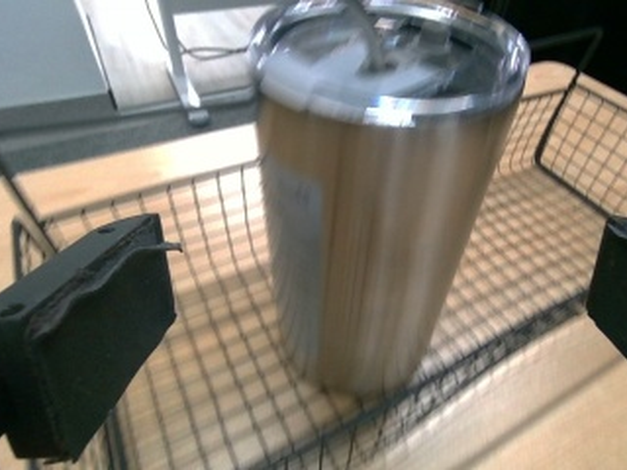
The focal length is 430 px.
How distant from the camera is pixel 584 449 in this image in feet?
0.651

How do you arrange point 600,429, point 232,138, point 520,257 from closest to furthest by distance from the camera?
point 600,429 < point 520,257 < point 232,138

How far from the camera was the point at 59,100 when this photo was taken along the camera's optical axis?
5.232ft

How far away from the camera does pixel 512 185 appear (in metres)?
0.349

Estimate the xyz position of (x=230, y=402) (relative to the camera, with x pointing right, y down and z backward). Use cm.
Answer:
(-4.3, 8.7, -22.4)

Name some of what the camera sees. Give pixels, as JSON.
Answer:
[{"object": "cup", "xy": [379, 196]}]

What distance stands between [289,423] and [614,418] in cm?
17.1

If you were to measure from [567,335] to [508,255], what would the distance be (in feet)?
0.229

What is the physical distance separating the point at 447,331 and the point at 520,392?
0.165 feet

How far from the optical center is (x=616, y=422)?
0.208m

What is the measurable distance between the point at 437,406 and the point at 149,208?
0.249 metres

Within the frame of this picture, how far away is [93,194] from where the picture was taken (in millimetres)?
351

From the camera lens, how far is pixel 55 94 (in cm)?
158.0

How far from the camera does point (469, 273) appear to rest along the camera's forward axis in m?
0.281

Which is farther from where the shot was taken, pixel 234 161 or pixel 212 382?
pixel 234 161

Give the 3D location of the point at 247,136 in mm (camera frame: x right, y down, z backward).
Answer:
(-61, -93, -407)

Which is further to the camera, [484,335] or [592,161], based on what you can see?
[592,161]

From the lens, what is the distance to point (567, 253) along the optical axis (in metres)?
0.295
